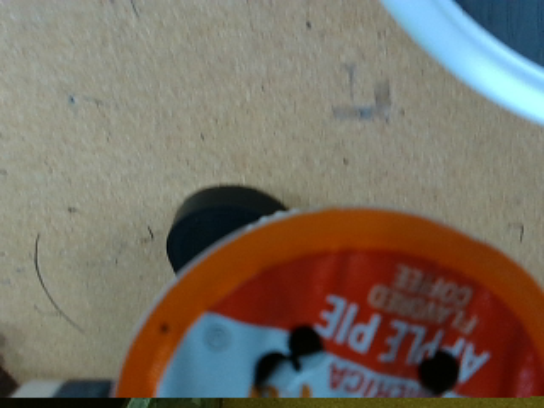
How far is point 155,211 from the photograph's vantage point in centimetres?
48.1

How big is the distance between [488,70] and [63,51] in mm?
318

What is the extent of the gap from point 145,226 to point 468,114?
302 millimetres

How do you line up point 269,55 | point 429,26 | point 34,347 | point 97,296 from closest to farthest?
1. point 429,26
2. point 269,55
3. point 97,296
4. point 34,347

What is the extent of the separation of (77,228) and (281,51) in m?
0.27

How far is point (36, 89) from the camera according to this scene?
409 mm

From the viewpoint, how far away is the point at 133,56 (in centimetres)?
38.5

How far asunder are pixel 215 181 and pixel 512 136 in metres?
0.24

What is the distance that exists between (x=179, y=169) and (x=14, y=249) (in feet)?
0.69

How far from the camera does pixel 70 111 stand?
16.50 inches

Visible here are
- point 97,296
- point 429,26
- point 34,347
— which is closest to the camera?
point 429,26

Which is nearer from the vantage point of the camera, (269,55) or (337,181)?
(269,55)

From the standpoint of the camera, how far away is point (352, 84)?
386 mm

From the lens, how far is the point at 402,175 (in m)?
0.44

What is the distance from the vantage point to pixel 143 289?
1.817 feet

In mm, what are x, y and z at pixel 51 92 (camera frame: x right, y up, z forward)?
(-179, 86, 409)

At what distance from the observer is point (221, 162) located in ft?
1.44

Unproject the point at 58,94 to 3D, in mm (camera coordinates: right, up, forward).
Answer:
(-174, 85, 410)

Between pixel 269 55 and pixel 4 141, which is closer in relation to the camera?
pixel 269 55

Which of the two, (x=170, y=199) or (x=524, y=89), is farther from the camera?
(x=170, y=199)

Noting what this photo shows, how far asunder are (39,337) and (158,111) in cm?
36.6

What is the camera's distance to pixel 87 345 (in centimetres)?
62.8

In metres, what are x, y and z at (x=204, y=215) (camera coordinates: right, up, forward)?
(-0.064, -0.010, 0.439)
